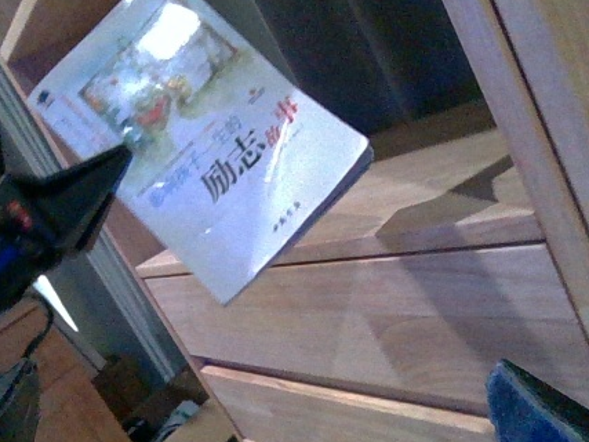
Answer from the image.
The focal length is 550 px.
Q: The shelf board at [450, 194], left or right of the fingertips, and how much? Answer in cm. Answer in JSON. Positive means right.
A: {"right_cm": 17}
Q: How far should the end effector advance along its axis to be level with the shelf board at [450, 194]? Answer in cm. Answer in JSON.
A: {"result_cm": 31}
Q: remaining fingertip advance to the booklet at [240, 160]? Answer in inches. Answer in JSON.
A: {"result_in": 11}
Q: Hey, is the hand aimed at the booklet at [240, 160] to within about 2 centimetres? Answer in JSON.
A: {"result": false}
